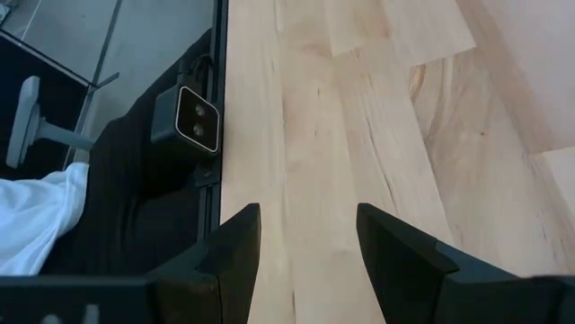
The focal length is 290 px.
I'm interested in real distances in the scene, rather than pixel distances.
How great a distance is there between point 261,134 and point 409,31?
0.13 metres

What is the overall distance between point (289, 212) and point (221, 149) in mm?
87

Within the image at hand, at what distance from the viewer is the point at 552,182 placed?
14.2 cm

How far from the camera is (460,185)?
0.519 ft

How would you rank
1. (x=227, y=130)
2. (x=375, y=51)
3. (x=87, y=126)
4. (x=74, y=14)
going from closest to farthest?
(x=375, y=51) → (x=227, y=130) → (x=87, y=126) → (x=74, y=14)

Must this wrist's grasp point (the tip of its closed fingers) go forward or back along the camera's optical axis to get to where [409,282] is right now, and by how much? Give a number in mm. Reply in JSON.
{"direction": "back", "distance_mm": 37}

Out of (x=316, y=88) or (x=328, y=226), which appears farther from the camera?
(x=316, y=88)

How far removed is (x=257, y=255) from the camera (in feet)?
0.31

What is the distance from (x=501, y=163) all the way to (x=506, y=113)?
0.099ft

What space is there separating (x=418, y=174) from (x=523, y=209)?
5.1 centimetres

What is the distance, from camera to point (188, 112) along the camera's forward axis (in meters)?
0.21

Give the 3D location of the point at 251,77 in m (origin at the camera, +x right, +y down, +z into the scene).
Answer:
(-0.030, -0.077, 0.262)

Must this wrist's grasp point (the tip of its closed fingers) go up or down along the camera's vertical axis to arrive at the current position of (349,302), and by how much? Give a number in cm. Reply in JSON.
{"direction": "down", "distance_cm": 5.7}

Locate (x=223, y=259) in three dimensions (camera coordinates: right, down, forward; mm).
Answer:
(-14, 21, 64)

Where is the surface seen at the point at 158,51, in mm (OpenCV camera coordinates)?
(-727, -644, 1666)

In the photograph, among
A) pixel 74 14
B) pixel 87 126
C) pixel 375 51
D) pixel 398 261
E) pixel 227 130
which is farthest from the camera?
pixel 74 14

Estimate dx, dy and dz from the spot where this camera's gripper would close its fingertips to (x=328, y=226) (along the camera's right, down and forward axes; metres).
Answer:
(0.016, 0.020, 0.071)

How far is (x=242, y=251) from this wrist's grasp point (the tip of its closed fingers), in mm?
42

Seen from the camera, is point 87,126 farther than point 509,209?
Yes

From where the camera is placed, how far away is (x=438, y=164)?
0.548 feet

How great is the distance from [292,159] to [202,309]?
0.17 meters

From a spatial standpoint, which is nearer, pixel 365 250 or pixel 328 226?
pixel 365 250

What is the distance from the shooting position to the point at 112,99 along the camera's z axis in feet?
5.53

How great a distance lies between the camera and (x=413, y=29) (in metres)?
0.21

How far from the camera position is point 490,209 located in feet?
0.48

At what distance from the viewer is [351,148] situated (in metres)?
0.19

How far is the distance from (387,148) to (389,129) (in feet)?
0.05
